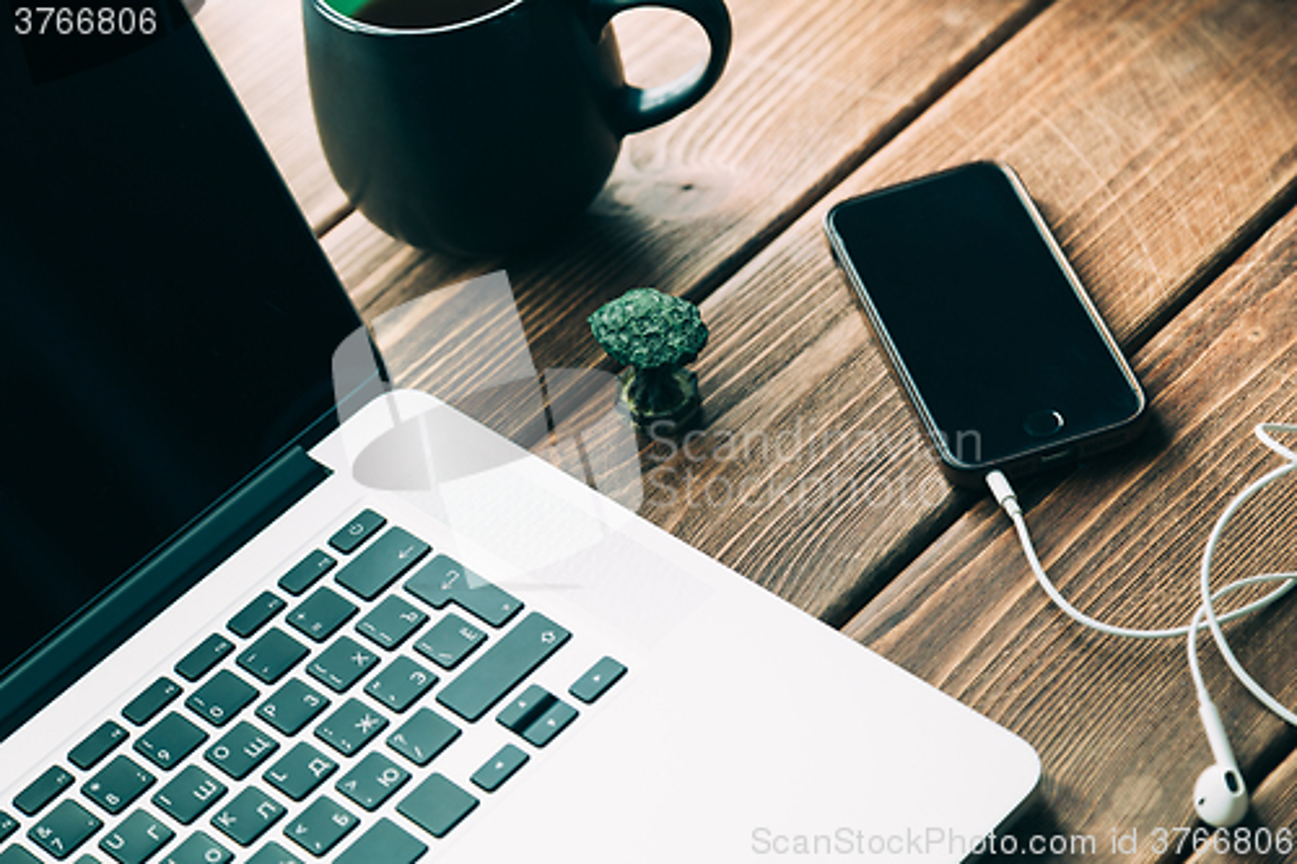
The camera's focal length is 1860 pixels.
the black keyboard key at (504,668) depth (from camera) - 542 mm
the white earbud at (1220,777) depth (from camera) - 519 mm
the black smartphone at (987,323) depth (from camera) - 614 mm
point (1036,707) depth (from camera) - 552 mm
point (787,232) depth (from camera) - 680 mm
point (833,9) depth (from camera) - 745 mm
